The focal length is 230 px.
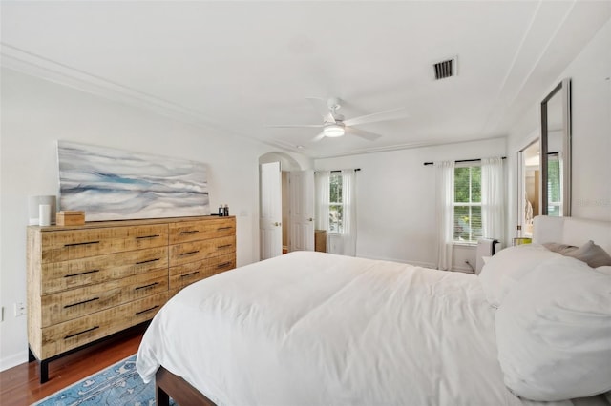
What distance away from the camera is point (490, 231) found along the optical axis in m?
3.96

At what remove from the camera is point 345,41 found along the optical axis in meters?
1.63

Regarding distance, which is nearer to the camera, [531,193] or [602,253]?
[602,253]

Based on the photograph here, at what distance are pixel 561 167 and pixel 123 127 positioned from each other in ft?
13.7

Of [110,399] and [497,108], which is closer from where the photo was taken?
[110,399]

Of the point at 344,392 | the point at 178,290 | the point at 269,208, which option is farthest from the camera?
the point at 269,208

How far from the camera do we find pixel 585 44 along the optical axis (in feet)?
5.27

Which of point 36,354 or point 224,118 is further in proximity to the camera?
point 224,118

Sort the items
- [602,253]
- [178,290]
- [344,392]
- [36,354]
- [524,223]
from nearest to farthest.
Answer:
[344,392] → [602,253] → [36,354] → [178,290] → [524,223]

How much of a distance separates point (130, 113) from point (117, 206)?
3.48 feet

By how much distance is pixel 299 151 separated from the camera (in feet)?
16.5

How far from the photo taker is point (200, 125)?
10.9 feet

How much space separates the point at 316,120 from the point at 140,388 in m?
3.19

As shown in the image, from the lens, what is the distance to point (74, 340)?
74.5 inches

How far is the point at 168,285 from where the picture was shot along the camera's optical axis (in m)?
2.49

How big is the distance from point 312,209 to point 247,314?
396cm

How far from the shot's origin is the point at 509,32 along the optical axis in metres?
1.55

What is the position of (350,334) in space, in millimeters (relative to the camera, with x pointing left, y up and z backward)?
(-204, -590, -1049)

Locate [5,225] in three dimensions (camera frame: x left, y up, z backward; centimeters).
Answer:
(243, -18, -189)

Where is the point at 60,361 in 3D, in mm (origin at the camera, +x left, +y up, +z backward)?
(2081, -1351, -1983)

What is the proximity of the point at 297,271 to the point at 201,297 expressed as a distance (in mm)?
770

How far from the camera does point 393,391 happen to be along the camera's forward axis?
80cm

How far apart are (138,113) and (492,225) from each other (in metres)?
5.42
